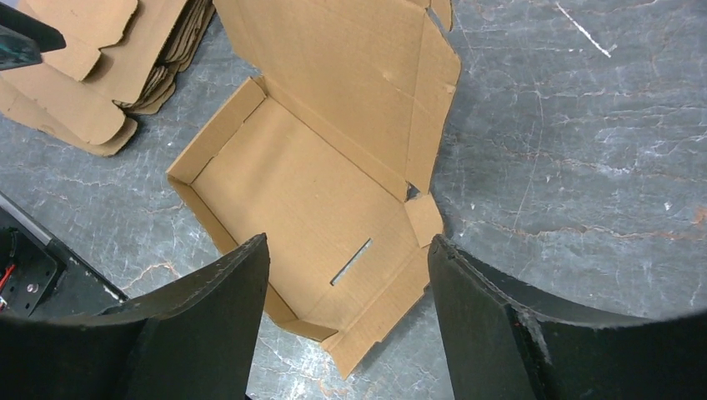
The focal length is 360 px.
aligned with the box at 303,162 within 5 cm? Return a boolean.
false
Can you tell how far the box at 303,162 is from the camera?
34.2 cm
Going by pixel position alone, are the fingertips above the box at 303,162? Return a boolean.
false
